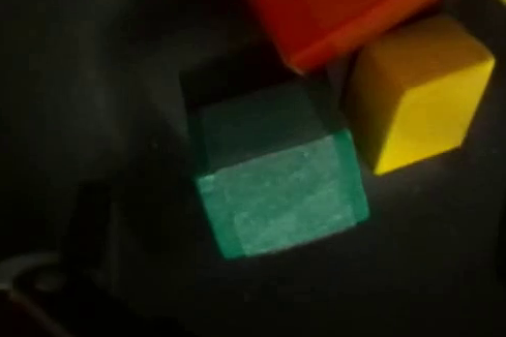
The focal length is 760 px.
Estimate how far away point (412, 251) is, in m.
0.18
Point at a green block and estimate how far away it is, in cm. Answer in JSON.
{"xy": [272, 141], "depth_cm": 15.5}
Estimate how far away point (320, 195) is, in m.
0.16
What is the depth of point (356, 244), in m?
0.19
